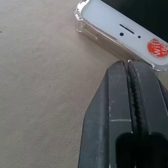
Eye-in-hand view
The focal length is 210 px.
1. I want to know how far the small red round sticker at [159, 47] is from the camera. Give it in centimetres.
10.7 cm
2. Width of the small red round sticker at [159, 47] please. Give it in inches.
0.5 in
